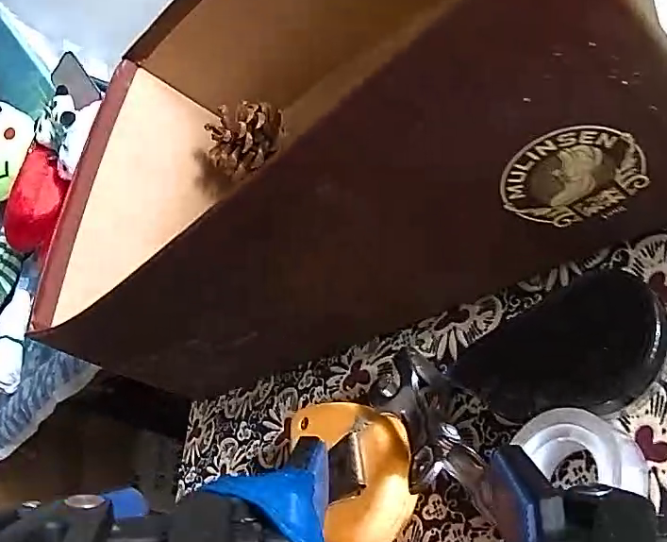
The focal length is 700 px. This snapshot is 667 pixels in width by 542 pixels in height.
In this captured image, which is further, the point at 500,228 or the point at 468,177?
the point at 500,228

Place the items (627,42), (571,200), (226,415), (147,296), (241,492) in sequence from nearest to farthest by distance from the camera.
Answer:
(241,492) < (627,42) < (571,200) < (147,296) < (226,415)

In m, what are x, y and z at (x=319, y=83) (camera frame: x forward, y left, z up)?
(0.442, 0.011, 0.120)

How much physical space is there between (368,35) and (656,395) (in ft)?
0.93

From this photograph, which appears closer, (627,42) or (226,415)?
(627,42)

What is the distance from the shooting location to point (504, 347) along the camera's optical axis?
0.23m

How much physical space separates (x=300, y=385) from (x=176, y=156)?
7.38 inches

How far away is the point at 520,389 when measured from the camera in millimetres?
219

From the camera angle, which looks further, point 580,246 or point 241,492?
point 580,246

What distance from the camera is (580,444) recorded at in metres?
0.20

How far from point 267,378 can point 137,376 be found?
0.230 feet

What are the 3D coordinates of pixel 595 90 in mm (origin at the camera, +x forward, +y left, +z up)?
(166, -66, 46)

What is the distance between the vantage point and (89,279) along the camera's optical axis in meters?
0.36

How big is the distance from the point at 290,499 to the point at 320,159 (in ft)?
0.34

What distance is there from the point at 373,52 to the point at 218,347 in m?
0.21

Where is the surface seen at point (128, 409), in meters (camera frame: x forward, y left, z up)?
(1.045, 0.320, -0.210)

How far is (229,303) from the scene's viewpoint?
26.7 cm

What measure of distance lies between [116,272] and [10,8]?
2.433 ft

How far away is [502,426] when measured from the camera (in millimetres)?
236

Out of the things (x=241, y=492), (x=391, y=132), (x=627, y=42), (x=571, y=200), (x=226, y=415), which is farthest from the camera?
(x=226, y=415)

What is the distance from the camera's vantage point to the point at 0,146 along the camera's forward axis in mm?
871

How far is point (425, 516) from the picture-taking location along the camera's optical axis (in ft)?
0.80

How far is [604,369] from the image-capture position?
19.7 centimetres
